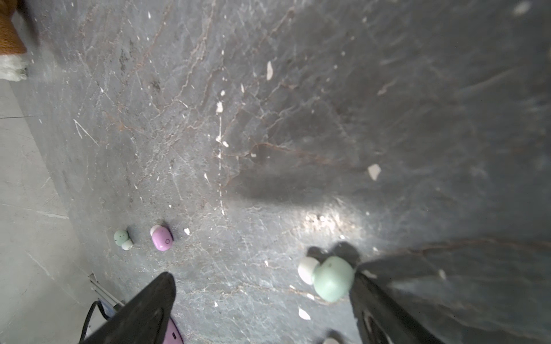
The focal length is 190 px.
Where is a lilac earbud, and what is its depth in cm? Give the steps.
Pixel: (162, 238)
Edges: (156, 225), (167, 249)
Span in pixels = sqrt((167 - 156)**2 + (249 - 225)**2) = 26 px
True span ~ 2.5 cm
Distance from the camera = focal length * true span / span in pixels = 190 * 2.5 / 26 = 18.3 cm
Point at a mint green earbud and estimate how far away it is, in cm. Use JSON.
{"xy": [333, 278], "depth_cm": 8.8}
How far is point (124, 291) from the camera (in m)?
0.38
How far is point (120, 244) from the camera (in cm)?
25.7
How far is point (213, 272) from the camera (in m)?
0.17
